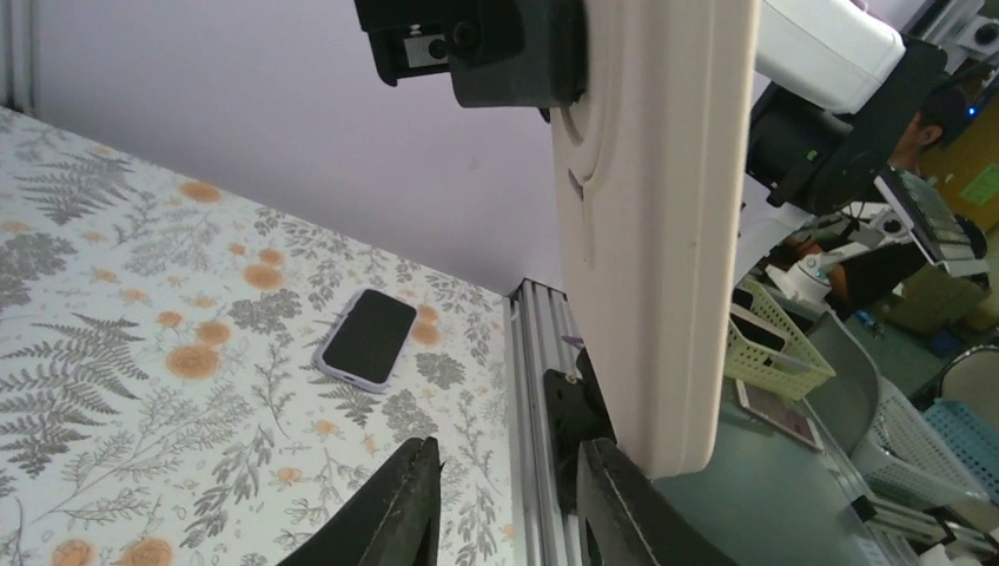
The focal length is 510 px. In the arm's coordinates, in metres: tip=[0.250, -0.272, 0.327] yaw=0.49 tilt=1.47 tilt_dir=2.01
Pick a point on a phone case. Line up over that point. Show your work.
Phone case: pixel (376, 388)
Going straight down, the gripper lands at: (511, 466)
Gap right in the image ≈ -0.009 m
Gap up in the image ≈ 0.319 m
Image right, in the arm's axes = (cos(yaw), sin(yaw)) = (cos(0.49), sin(0.49)) = (0.882, 0.471)
Image up, in the arm's axes = (-sin(yaw), cos(yaw)) = (-0.471, 0.882)
Move = gap right · image right + gap up · image up = -0.009 · (0.882, 0.471) + 0.319 · (-0.471, 0.882) = (-0.158, 0.277) m
New position = tip + move = (0.250, -0.272) + (-0.158, 0.277) = (0.092, 0.005) m
Distance to move = √((-0.158)² + 0.277²) = 0.319 m
Lined up already (within 0.02 m)? 0.319 ≥ 0.02, so no
